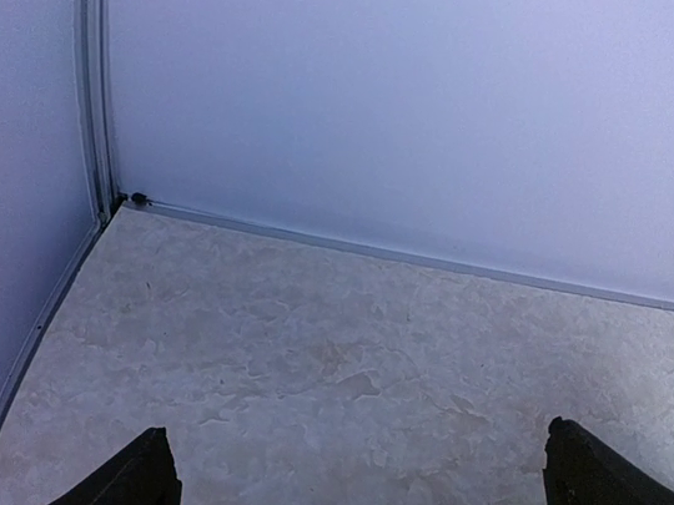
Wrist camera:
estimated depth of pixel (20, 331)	393 mm
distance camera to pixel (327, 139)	505 mm
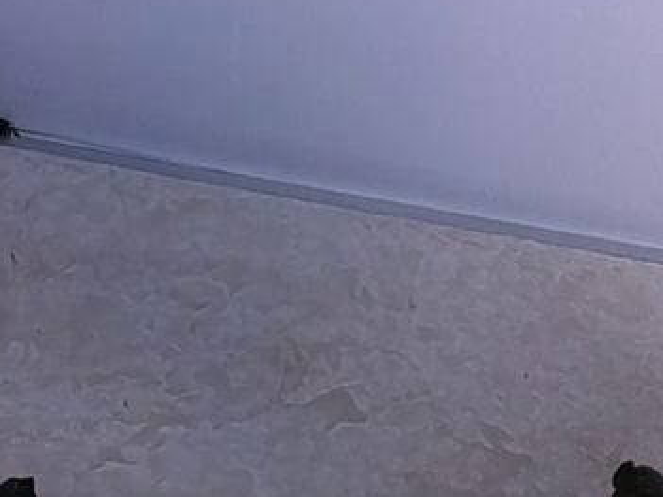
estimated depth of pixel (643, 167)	575 mm
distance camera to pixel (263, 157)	577 mm
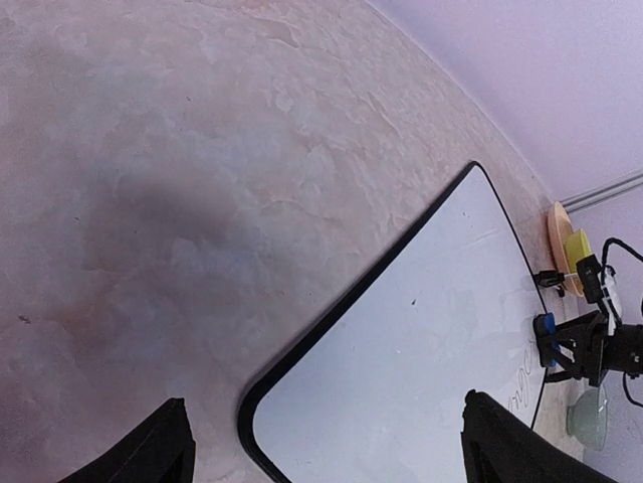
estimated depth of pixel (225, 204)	182 mm
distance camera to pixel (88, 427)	108 mm
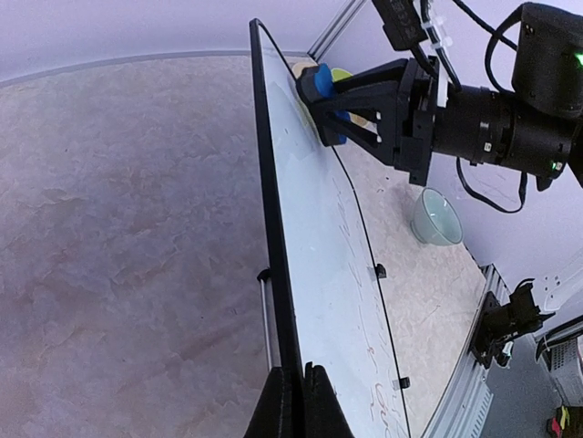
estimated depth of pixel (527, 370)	582 mm
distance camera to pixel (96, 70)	378 mm
